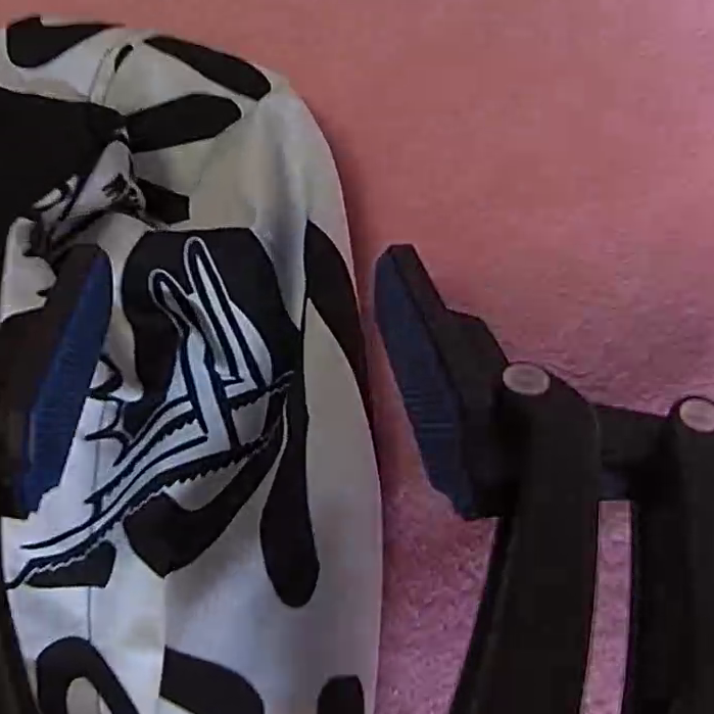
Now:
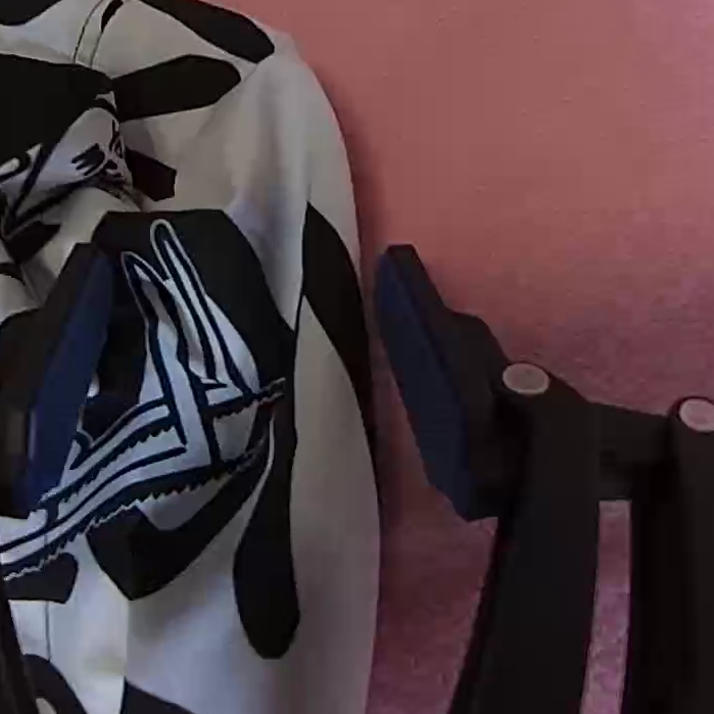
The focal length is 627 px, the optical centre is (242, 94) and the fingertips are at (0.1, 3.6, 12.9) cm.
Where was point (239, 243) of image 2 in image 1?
[259, 256]
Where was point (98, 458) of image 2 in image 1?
[135, 453]
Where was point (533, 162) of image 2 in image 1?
[505, 177]
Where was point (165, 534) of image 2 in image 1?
[192, 514]
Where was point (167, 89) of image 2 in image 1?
[176, 123]
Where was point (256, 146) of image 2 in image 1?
[266, 172]
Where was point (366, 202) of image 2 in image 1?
[356, 218]
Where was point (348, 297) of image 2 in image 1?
[347, 300]
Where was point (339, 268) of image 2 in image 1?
[338, 274]
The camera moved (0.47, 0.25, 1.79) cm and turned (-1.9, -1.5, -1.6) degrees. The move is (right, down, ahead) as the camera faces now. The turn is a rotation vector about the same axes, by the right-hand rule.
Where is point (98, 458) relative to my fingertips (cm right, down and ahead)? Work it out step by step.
In image 1: (135, 453)
Lens distortion: too large to triangulate
Depth: about 11.2 cm
Right of the camera: about -3.0 cm
Down from the camera: about 7.6 cm
Offset = (right, down, depth) - fingertips = (-3.0, 7.6, 11.2) - (0.1, 3.6, 12.9) = (-3.1, 4.0, -1.7) cm
Between the fingers? no
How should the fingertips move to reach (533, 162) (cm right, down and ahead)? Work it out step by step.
In image 1: (505, 177)
Lens distortion: too large to triangulate
Depth: about 12.9 cm
Right of the camera: about 6.5 cm
Down from the camera: about 1.5 cm
Offset = (right, down, depth) - fingertips = (6.5, 1.5, 12.9) - (0.1, 3.6, 12.9) = (6.4, -2.1, 0.0) cm
Between the fingers? no
